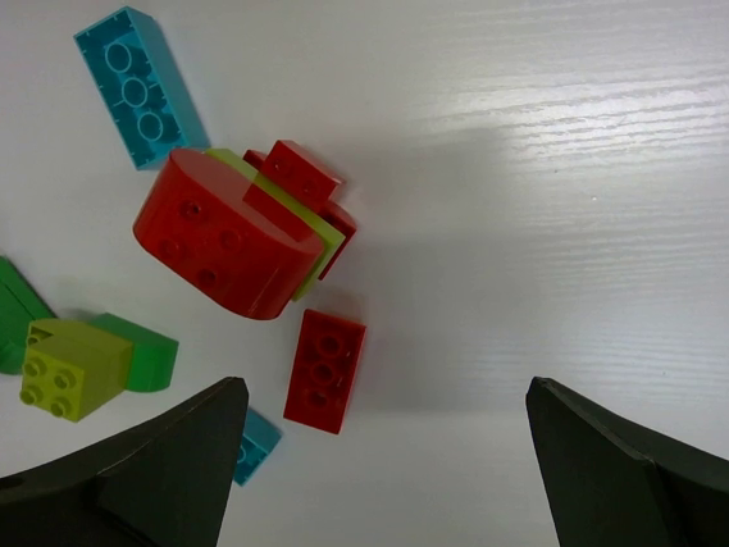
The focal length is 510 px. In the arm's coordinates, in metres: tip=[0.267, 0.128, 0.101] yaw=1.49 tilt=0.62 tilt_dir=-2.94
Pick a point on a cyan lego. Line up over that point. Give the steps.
Cyan lego: pixel (124, 50)
Going straight down, the gripper lands at: (431, 297)
Offset right in the image ≈ -0.139 m
Offset up in the image ≈ 0.116 m
Image right, in the arm's axes = (cos(yaw), sin(yaw)) = (cos(1.49), sin(1.49)) = (0.081, 0.997)
Image up, in the arm's axes = (-sin(yaw), cos(yaw)) = (-0.997, 0.081)
Move = offset right × image right + offset up × image up = -0.139 × (0.081, 0.997) + 0.116 × (-0.997, 0.081) = (-0.127, -0.129) m
Goal = tip + move = (0.267, 0.128) + (-0.127, -0.129) = (0.140, -0.001) m
Distance to move = √((-0.127)² + (-0.129)²) = 0.181 m
Lined up already (within 0.02 m)? 0.181 ≥ 0.02, so no
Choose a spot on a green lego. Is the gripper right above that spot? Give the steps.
Green lego: pixel (8, 304)
Going straight down, the gripper lands at: (431, 297)
Offset right in the image ≈ -0.234 m
Offset up in the image ≈ -0.008 m
Image right, in the arm's axes = (cos(yaw), sin(yaw)) = (cos(1.49), sin(1.49)) = (0.081, 0.997)
Image up, in the arm's axes = (-sin(yaw), cos(yaw)) = (-0.997, 0.081)
Move = offset right × image right + offset up × image up = -0.234 × (0.081, 0.997) + (-0.008) × (-0.997, 0.081) = (-0.011, -0.234) m
Goal = tip + move = (0.267, 0.128) + (-0.011, -0.234) = (0.256, -0.106) m
Distance to move = √((-0.011)² + (-0.234)²) = 0.234 m
Lined up (within 0.02 m)? 0.234 ≥ 0.02, so no
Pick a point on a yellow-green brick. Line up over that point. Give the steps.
Yellow-green brick: pixel (329, 236)
Going straight down, the gripper lands at: (431, 297)
Offset right in the image ≈ -0.036 m
Offset up in the image ≈ 0.036 m
Image right, in the arm's axes = (cos(yaw), sin(yaw)) = (cos(1.49), sin(1.49)) = (0.081, 0.997)
Image up, in the arm's axes = (-sin(yaw), cos(yaw)) = (-0.997, 0.081)
Move = offset right × image right + offset up × image up = -0.036 × (0.081, 0.997) + 0.036 × (-0.997, 0.081) = (-0.039, -0.033) m
Goal = tip + move = (0.267, 0.128) + (-0.039, -0.033) = (0.228, 0.095) m
Distance to move = √((-0.039)² + (-0.033)²) = 0.051 m
Lined up already (within 0.02 m)? 0.051 ≥ 0.02, so no
